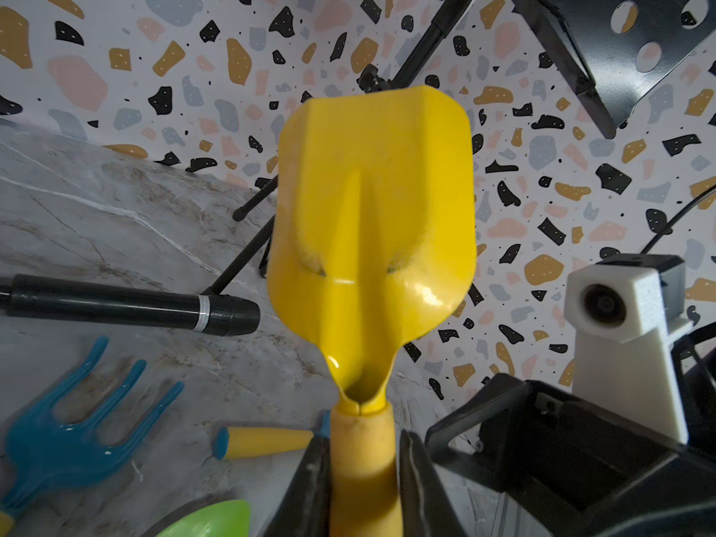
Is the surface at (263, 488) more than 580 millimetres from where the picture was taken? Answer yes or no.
No.
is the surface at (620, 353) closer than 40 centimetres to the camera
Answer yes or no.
Yes.
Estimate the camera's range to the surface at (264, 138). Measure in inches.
24.0 inches.
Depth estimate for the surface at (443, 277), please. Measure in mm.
74 millimetres.
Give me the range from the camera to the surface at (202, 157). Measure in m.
0.561 metres.
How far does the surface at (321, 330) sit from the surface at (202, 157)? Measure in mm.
594 millimetres.
